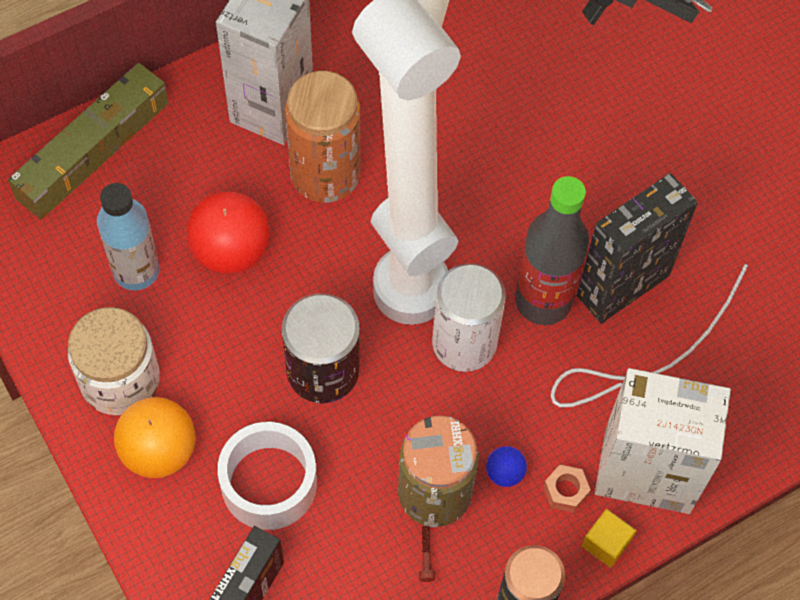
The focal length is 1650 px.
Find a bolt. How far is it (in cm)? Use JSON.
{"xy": [426, 556], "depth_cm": 157.9}
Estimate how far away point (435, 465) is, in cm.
149.7
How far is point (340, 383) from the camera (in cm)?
161.7
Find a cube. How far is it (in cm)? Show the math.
Position in the image: (608, 538)
Edges: (595, 556), (621, 520)
Apparent size = √((621 - 595)² + (556 - 520)²) = 44 px
True size ≈ 4.4 cm
Depth = focal length × true size / apparent size = 1650 × 4.4 / 44 = 165.0 cm
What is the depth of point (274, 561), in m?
1.54
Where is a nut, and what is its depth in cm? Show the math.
Position in the image: (568, 476)
Edges: (544, 484), (588, 493)
Apparent size = √((588 - 544)² + (493 - 484)²) = 45 px
True size ≈ 4.4 cm
Depth = focal length × true size / apparent size = 1650 × 4.4 / 45 = 161.3 cm
